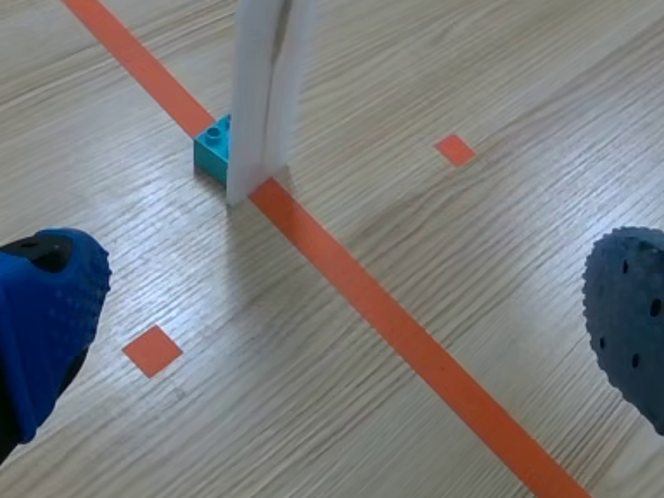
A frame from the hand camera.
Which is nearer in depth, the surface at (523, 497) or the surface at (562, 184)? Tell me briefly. The surface at (523, 497), it seems.
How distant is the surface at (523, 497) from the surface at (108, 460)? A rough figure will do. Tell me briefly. Best guess: 179 millimeters.
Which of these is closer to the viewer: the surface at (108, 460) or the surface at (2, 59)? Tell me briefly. the surface at (108, 460)
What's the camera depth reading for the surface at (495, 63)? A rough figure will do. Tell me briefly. That's 458 millimeters.
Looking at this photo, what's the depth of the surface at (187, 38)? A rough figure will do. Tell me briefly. Estimated at 420 millimeters.
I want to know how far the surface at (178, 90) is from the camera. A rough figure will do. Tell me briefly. It's 395 millimeters away.
